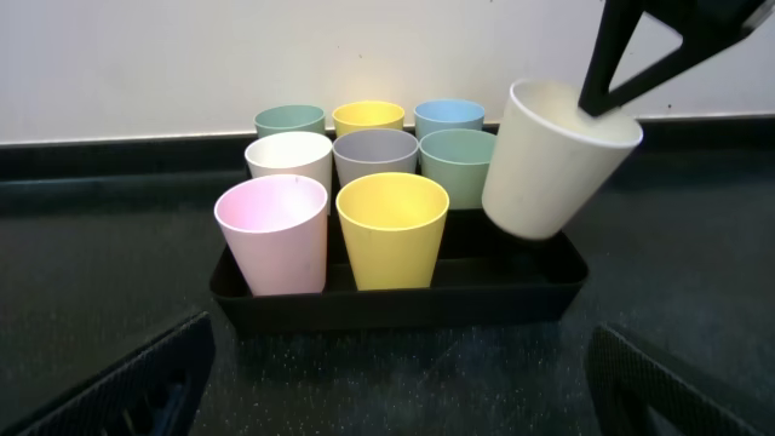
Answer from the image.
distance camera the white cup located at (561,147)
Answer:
About 20.1 cm.
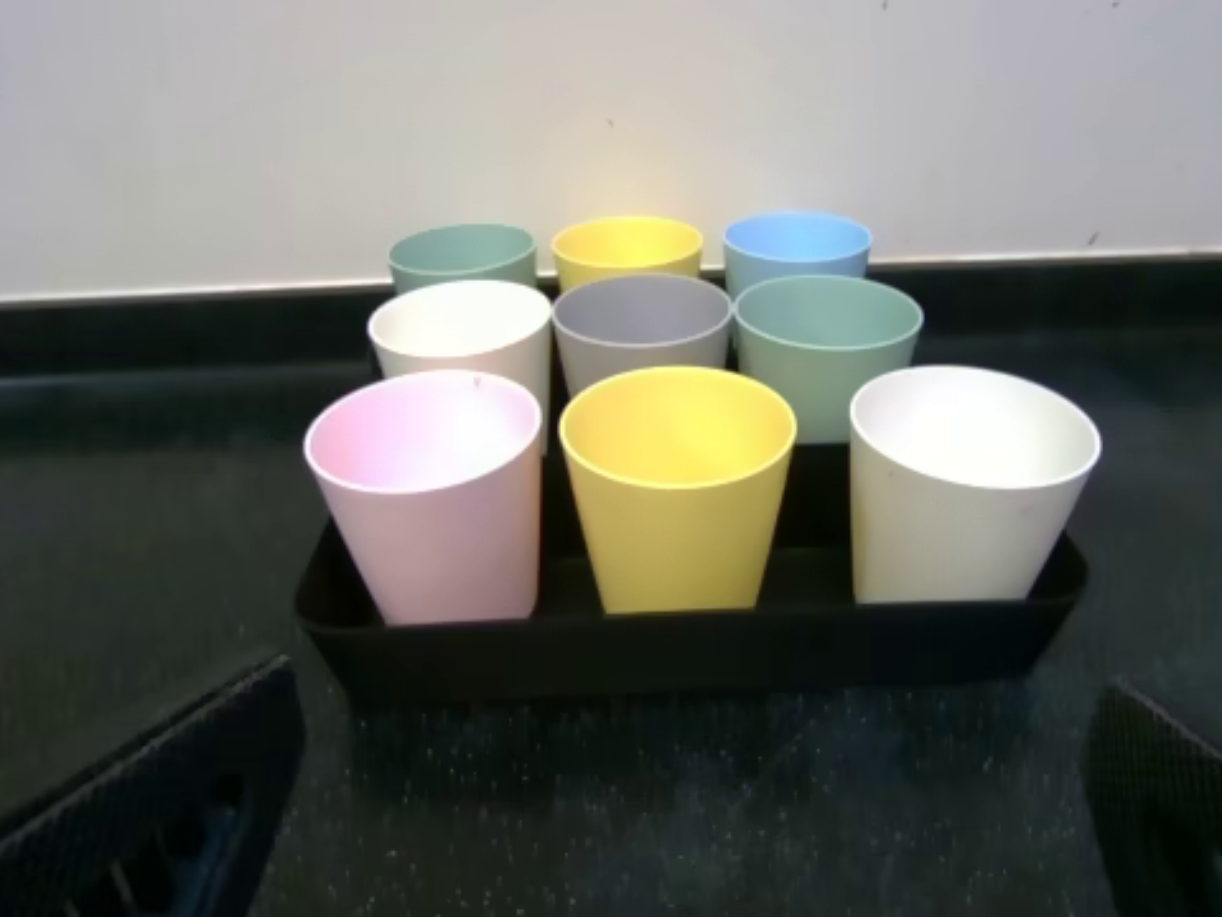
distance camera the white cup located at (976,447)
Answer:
About 29.6 cm.
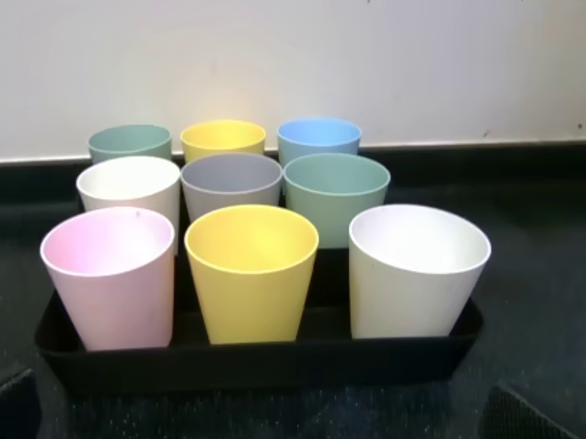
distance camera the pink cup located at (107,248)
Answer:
About 29.6 cm.
